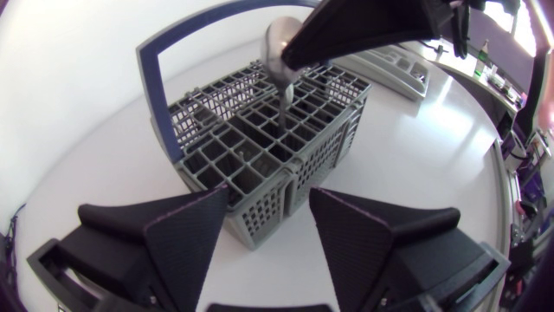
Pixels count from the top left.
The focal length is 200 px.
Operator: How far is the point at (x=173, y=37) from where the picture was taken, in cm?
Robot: around 9.2 cm
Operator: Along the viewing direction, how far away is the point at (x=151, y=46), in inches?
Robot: around 3.4 in
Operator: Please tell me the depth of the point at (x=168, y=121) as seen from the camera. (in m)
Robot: around 0.118 m
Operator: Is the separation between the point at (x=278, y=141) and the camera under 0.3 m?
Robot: yep
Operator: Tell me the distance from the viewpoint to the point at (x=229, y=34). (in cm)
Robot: around 60.7 cm
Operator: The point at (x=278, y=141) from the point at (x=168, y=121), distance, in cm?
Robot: around 8.1 cm
